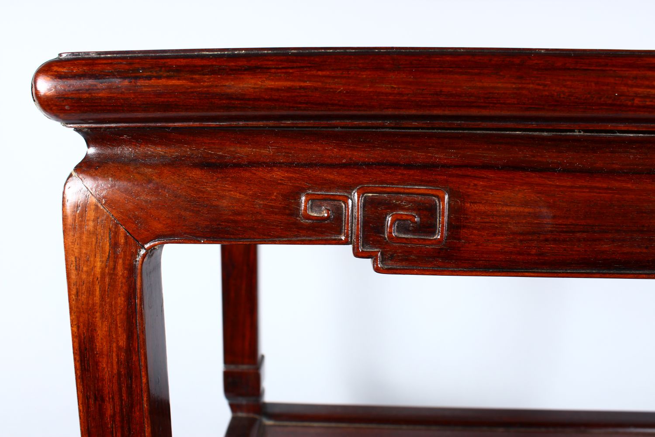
Q1. Work out whether the table leg @ (240,328) or the scroll carved ornament is the more distant one. Answer in a sentence.
A1. I think the table leg.

Q2. Let me know whether the table leg @ (240,328) exceeds 6 centimetres in width.
A2. no

Q3. How long is the scroll carved ornament (centimetres)? A rough figure will do. Answer in a sentence.
A3. It measures roughly 6 centimetres.

Q4. how big is the carved spiral motif @ (327,209) lengthwise
Give it in centimetres. A rough figure will do. Tell me briefly.
A4. Estimated 2 centimetres.

Q5. What's the camera's distance to the carved spiral motif @ (327,209) (centimetres)? A rough figure will do. Tell me briefly.
A5. Close to 36 centimetres.

